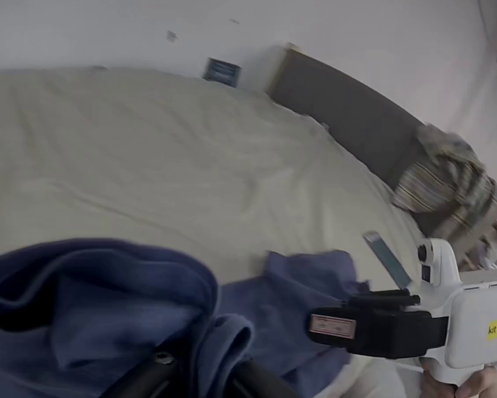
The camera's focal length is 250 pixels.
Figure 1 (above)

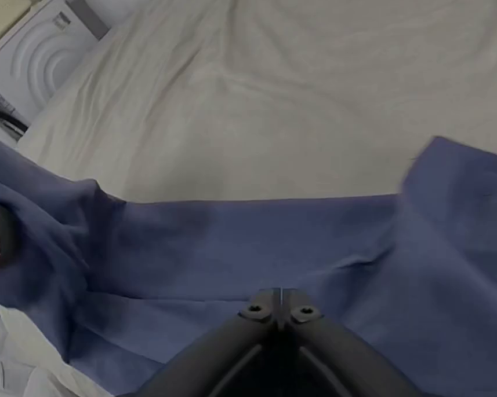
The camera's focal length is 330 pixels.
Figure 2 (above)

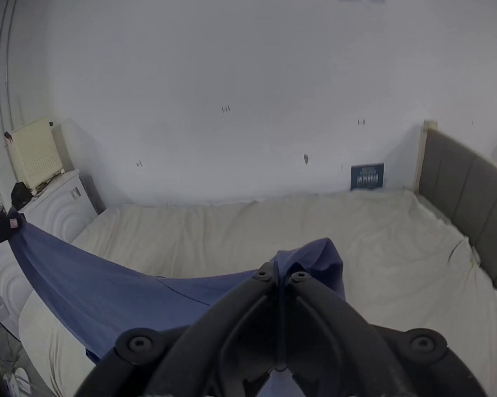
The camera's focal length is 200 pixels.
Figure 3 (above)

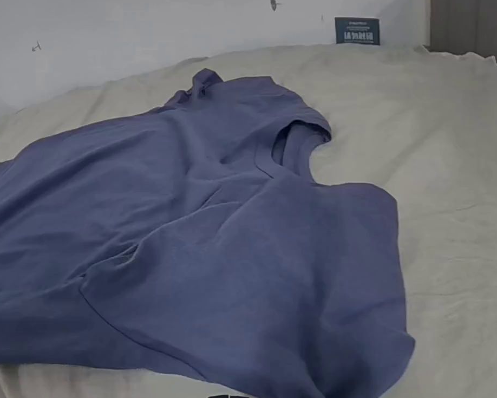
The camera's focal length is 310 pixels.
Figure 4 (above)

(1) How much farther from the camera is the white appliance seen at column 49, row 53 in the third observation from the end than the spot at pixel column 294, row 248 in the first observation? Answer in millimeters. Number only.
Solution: 789
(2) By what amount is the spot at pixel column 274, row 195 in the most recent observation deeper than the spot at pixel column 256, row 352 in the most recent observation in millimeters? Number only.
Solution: 85
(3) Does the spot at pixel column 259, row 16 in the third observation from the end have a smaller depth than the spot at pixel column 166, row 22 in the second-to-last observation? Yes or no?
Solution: yes
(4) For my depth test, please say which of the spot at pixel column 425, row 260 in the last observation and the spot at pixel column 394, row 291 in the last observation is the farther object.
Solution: spot at pixel column 425, row 260 in the last observation
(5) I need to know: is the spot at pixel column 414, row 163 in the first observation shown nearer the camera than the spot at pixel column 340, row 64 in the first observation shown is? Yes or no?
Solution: yes
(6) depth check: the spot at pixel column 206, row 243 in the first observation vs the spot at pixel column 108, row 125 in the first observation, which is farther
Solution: spot at pixel column 108, row 125 in the first observation
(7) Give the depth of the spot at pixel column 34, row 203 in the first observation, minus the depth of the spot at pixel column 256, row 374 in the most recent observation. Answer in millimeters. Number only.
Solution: 106
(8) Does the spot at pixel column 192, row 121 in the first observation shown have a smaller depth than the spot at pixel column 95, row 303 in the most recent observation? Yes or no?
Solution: no
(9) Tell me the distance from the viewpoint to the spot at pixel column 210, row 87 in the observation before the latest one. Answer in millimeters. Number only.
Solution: 806
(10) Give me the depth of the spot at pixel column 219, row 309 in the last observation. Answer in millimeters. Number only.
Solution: 161
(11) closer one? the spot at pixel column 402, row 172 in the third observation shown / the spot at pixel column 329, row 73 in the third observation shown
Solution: spot at pixel column 329, row 73 in the third observation shown
